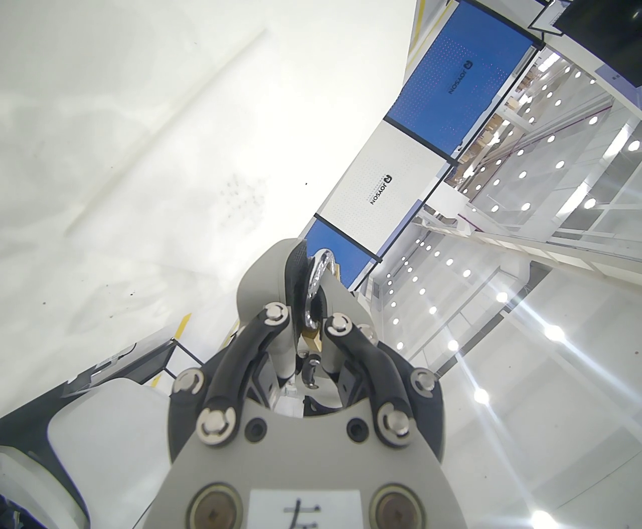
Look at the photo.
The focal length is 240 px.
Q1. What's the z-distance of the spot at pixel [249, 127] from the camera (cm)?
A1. Its depth is about 22.1 centimeters.

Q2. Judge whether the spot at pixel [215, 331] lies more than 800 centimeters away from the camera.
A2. No.

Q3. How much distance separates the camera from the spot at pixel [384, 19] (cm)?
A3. Looks like 28.2 centimeters.

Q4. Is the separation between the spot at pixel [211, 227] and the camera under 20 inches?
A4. Yes.

